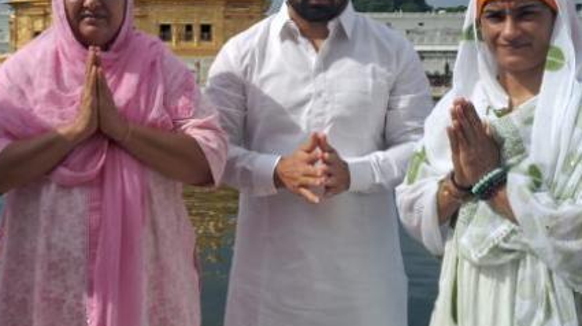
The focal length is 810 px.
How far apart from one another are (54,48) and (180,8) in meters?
24.2

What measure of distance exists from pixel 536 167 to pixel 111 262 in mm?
1090

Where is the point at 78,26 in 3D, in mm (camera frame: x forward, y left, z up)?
(2204, 595, 381)

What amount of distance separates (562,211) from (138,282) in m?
1.07

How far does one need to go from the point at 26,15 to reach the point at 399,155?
2735 cm

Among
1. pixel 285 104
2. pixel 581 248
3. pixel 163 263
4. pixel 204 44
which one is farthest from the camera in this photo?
pixel 204 44

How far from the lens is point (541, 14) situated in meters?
2.01

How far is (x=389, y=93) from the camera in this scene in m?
2.68

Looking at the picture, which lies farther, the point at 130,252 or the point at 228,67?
the point at 228,67

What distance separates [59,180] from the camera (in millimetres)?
2138

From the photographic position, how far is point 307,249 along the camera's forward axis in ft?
8.42

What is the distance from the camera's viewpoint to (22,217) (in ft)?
7.18

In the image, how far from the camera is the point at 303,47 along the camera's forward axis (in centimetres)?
264

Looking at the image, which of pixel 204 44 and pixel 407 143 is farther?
pixel 204 44

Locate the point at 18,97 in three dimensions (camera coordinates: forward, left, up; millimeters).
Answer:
(2212, 768, 182)

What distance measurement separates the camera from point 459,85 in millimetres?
2205

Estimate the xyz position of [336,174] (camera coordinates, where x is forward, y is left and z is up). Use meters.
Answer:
(2.36, -0.13, -0.03)

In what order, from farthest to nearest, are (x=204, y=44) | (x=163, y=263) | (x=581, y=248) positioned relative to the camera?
(x=204, y=44) → (x=163, y=263) → (x=581, y=248)

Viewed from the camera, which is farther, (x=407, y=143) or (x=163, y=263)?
(x=407, y=143)

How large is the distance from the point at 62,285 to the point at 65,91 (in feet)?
1.75

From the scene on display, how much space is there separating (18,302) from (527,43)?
149cm

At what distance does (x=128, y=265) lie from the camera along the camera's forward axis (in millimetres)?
2140

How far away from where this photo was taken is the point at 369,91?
261cm
